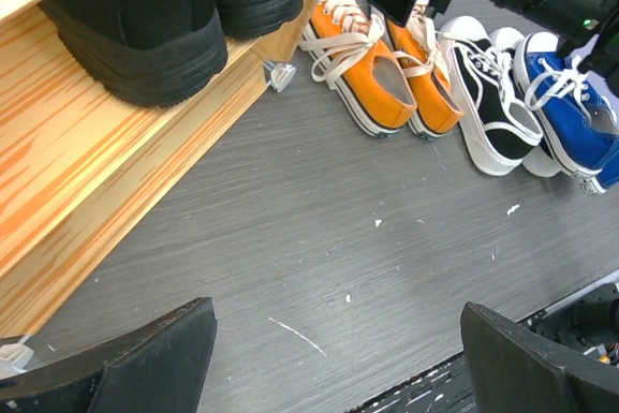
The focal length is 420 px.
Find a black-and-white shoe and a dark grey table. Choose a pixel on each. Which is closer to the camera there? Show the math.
Black-and-white shoe: at (488, 96), depth ≈ 58.5 cm
Dark grey table: at (323, 246), depth ≈ 49.5 cm
Depths: 49.5 < 58.5
Closer: dark grey table
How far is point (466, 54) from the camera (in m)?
0.604
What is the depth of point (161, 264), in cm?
42.0
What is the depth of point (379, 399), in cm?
48.4
